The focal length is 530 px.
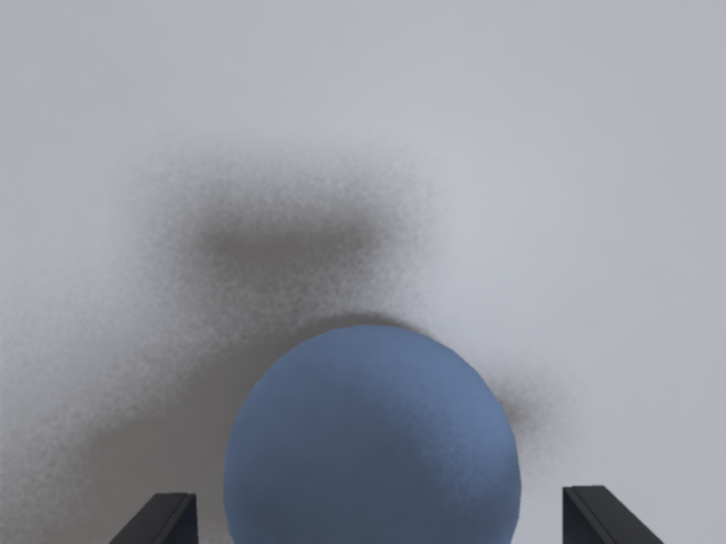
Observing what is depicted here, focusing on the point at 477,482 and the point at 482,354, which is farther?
the point at 482,354

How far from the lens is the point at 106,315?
15.4 cm

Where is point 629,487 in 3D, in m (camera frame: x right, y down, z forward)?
(0.080, 0.064, 0.158)

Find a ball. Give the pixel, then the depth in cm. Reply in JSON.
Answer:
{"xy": [371, 447], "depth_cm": 9.3}

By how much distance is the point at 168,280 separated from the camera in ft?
0.501

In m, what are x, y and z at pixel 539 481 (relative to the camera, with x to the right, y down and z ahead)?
(0.053, 0.062, 0.158)

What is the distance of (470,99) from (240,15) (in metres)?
0.068

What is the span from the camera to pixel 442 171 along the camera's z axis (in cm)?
15.0

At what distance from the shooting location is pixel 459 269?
5.99 inches

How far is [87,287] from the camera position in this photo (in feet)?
0.502

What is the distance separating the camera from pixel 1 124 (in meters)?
0.149

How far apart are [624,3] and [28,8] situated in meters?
0.164

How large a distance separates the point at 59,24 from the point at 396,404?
13.8 centimetres

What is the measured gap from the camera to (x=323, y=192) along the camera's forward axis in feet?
0.493

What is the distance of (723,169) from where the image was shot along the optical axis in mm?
149

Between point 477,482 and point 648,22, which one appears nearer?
point 477,482

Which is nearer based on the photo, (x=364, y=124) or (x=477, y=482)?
(x=477, y=482)

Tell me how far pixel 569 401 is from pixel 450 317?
0.142 ft
